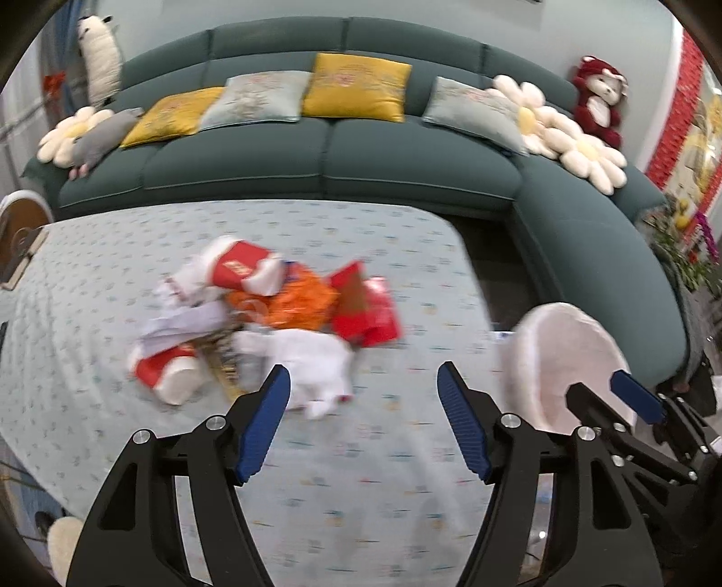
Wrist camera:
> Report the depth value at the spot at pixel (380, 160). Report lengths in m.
Estimated at 0.791 m.
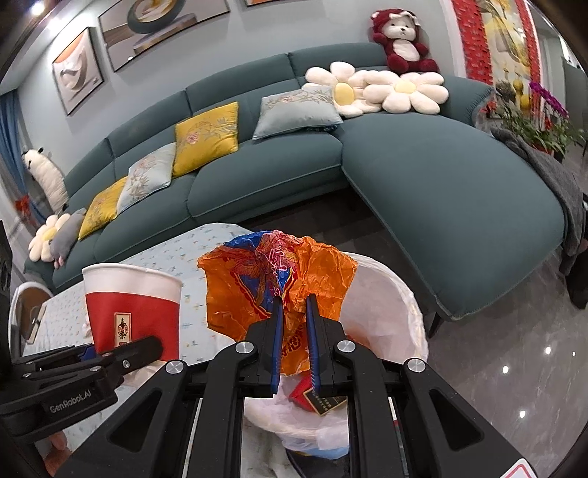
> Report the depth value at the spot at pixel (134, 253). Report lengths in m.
Estimated at 0.921 m.
